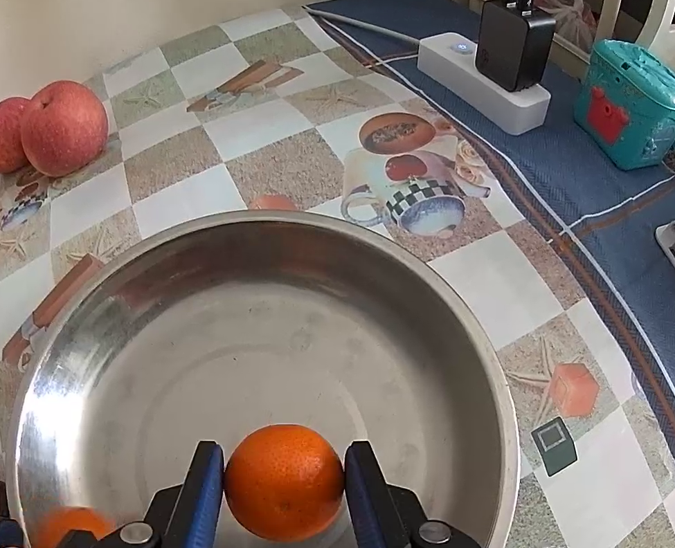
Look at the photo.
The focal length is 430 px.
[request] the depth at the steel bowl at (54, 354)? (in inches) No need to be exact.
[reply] 7 inches.
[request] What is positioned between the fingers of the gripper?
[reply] An orange fruit
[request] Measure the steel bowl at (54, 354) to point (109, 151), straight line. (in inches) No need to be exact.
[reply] 8 inches.
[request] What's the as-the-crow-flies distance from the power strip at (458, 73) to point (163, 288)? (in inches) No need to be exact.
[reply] 11 inches.
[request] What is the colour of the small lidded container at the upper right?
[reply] Teal
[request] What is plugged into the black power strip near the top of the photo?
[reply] The power strip is white rather than black, and a black adapter is plugged into it.
